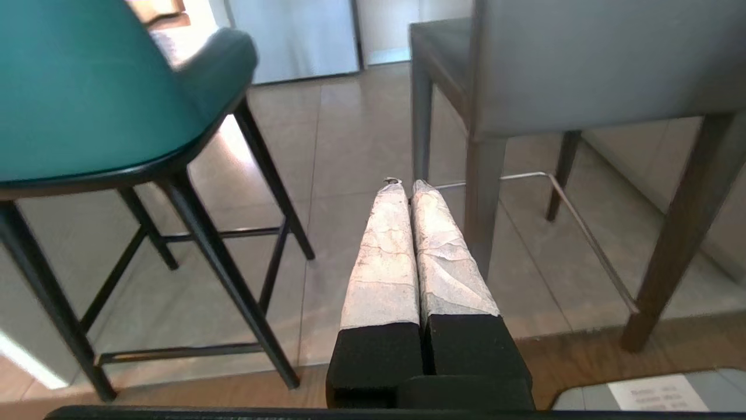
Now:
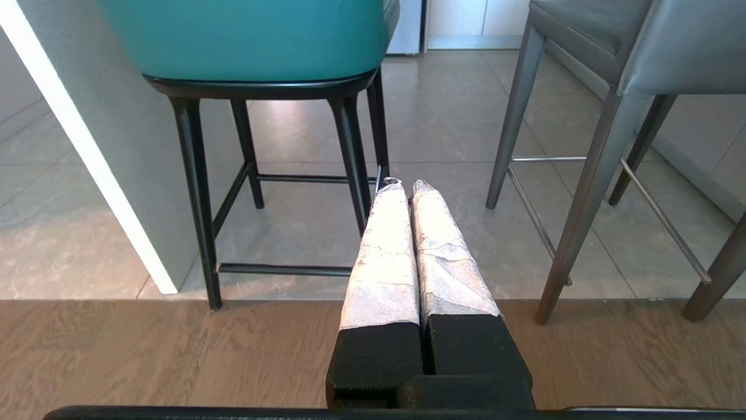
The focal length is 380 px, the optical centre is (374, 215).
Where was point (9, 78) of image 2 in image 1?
out of view
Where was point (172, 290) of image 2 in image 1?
[61, 384]
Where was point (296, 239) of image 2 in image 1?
[209, 302]
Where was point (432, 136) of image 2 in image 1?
[365, 163]
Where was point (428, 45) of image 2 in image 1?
[368, 61]
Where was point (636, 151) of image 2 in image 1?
[562, 165]
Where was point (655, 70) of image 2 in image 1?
[501, 113]
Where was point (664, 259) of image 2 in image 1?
[603, 279]
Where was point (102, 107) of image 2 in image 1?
out of view
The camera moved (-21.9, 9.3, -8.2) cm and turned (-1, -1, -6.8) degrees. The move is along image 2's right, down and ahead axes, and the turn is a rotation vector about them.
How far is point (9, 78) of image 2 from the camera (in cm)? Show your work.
Same point in image 1: out of view, so can't triangulate
Depth by eye ≈ 158.9 cm
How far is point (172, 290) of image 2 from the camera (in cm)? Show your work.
Same point in image 1: (61, 384)
Lens distortion: small
With the camera's turn undone = (61, 384) rotated by (1, 1, 6.8) degrees = (57, 337)
Disparity in x = 57 - 172 = -115 px
Pixels from centre = 57 - 374 = -317 px
Depth = (focal length · move right - pixels from centre · move ahead) / disparity = (380 · (-21.9) - (-317) · (-8.2)) / (-115) = (-8322 - 2599.4) / (-115) = -10921.4 / (-115) = 95.0 cm
